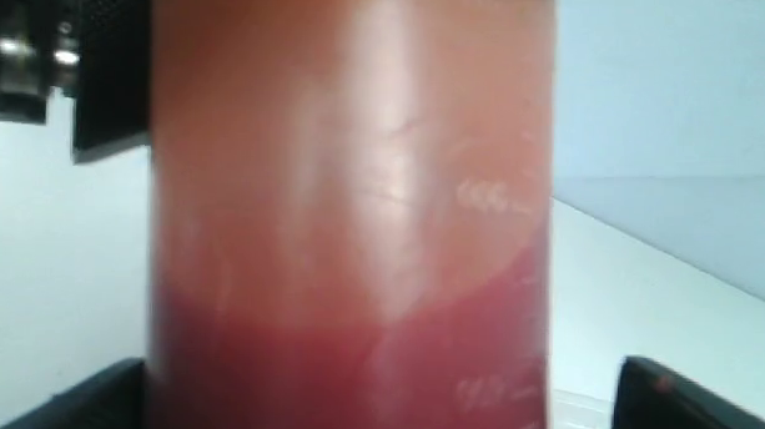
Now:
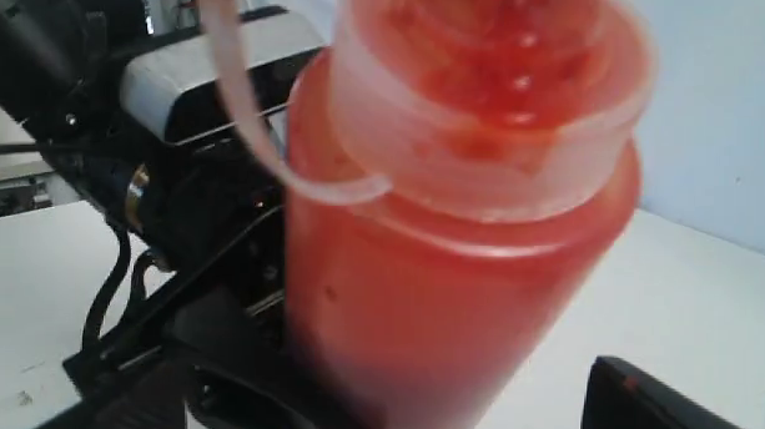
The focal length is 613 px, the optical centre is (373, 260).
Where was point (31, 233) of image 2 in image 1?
out of view
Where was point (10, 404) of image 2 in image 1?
out of view
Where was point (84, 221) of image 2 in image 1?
out of view
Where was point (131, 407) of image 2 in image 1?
on the gripper
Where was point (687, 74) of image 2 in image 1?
out of view
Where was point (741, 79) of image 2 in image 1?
out of view
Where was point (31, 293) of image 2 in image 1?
out of view
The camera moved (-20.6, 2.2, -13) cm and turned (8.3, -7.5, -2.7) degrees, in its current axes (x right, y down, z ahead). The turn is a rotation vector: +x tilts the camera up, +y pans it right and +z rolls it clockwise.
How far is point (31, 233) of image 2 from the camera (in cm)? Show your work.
Match in image 1: out of view, so can't triangulate
Depth by eye ≈ 73.9 cm
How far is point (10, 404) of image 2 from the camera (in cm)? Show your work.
Match in image 1: out of view, so can't triangulate
Depth by eye ≈ 45.2 cm
